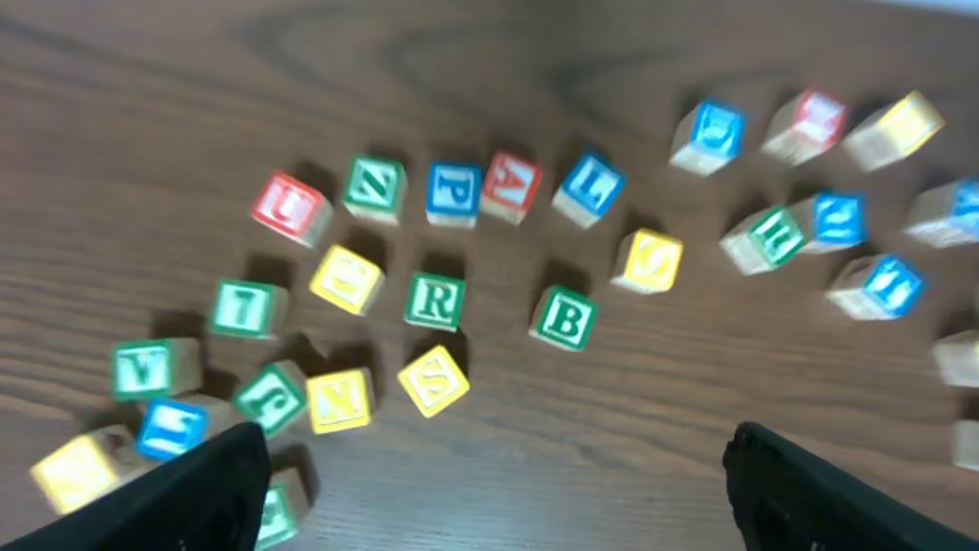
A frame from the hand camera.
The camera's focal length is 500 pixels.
In a mirrored copy of this image, which would be further right, the blue-lettered cube at (592,184) or the yellow cube at (341,391)? the yellow cube
If the box drawn around the block at (348,277) is expanded until it covers the blue-lettered cube at (592,184) too, which vertical edge of the box stays where it was, the left or right one? left
